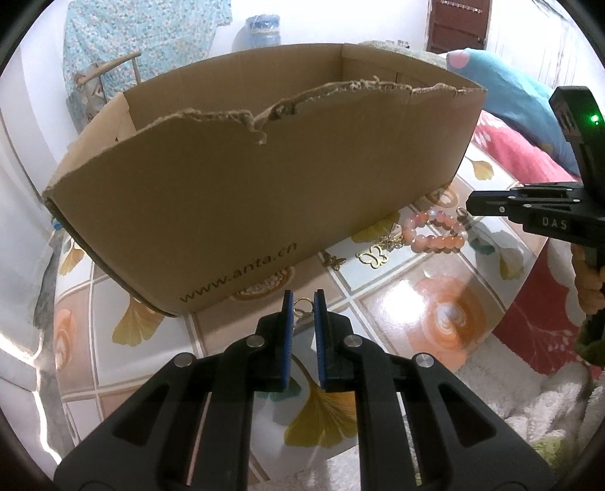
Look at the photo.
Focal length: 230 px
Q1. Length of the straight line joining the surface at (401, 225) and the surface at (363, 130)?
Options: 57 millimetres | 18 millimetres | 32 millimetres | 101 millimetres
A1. 101 millimetres

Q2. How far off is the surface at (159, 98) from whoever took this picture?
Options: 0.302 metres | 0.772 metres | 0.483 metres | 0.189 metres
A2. 0.189 metres

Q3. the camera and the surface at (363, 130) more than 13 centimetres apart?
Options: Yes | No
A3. No

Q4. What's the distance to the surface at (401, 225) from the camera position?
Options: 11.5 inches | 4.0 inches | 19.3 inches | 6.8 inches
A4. 6.8 inches

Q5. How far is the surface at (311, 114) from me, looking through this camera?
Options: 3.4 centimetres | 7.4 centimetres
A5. 7.4 centimetres

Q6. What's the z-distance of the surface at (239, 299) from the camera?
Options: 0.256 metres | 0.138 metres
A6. 0.138 metres

